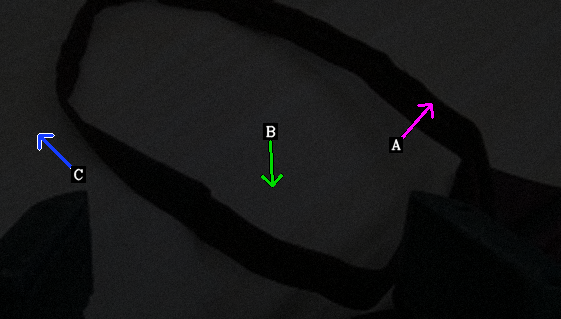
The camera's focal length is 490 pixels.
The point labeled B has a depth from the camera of 16.9 cm.
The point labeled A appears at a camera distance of 17.8 cm.
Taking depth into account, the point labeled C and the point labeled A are 13.6 cm apart.
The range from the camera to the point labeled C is 16.1 cm.
